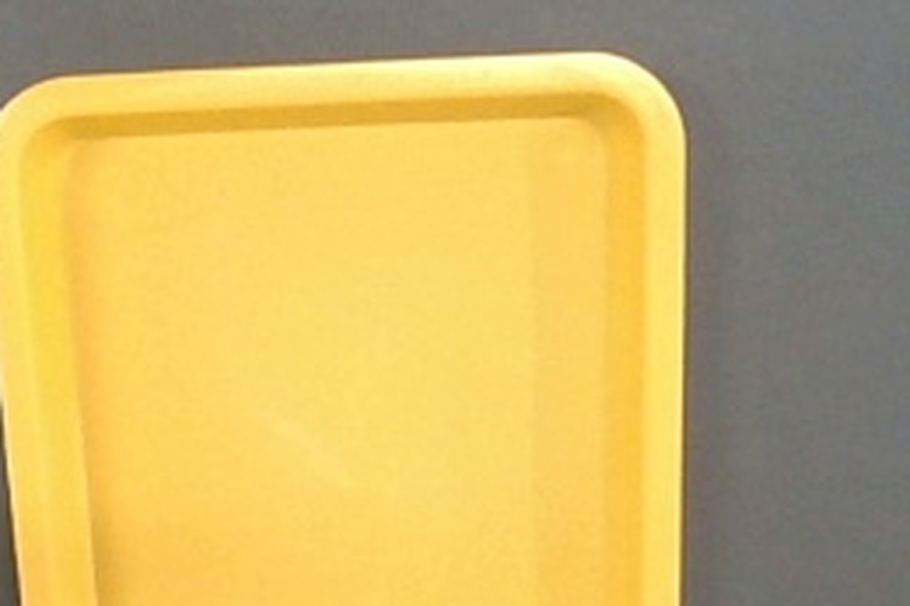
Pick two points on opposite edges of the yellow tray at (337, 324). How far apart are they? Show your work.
Real size: about 26.3 cm
Opposite edges: (13, 484), (677, 455)
Size in the image = sqrt((677 - 13)^2 + (484 - 455)^2) = 665 px
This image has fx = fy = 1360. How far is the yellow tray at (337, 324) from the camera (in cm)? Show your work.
Distance from the camera = focal length * real size / size in the image = 1360 * 26.3 / 665 = 53.8 cm
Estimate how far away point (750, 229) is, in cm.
53.9
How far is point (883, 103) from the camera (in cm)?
52.7
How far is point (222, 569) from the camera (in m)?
0.57
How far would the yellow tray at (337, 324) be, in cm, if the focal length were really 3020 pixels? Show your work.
Distance from the camera = focal length * real size / size in the image = 3020 * 26.3 / 665 = 119.4 cm
